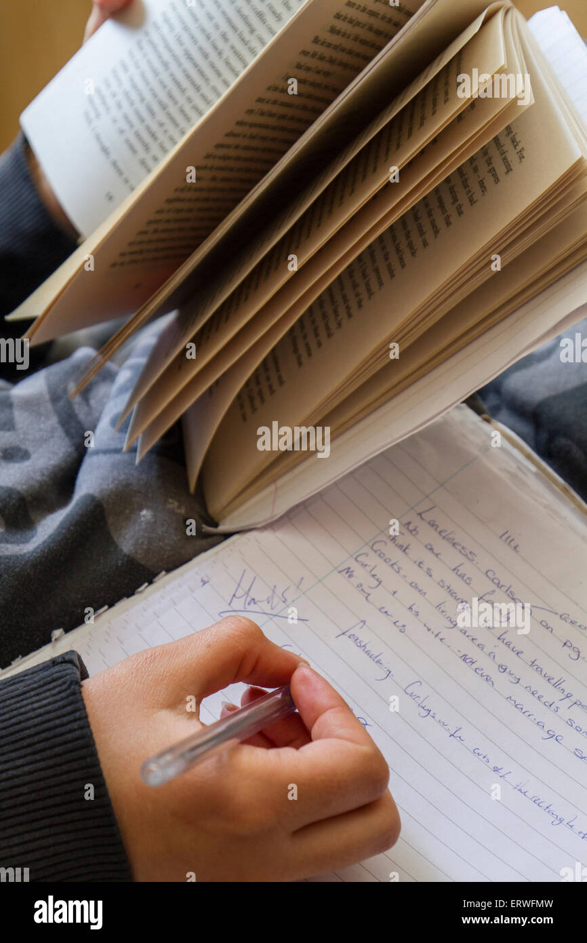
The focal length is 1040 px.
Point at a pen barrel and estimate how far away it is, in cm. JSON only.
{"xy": [217, 737], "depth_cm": 33.6}
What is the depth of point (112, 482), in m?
0.466
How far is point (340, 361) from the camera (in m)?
0.425
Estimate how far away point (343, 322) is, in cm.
43.4
